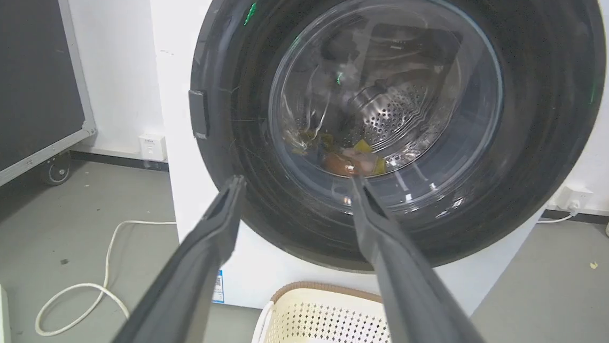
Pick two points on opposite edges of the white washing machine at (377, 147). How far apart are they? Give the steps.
True size ~ 55.4 cm
Edge pixels: (167, 147), (583, 147)
Size in the image = 583 - 167 = 416 px
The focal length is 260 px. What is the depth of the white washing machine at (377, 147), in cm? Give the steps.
Depth = focal length * true size / size in the image = 260 * 55.4 / 416 = 34.6 cm
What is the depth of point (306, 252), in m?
0.425
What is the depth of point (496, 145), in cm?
33.8
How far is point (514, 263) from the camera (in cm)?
80.4
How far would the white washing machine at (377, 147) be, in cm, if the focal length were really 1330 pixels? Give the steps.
Depth = focal length * true size / size in the image = 1330 * 55.4 / 416 = 177.1 cm
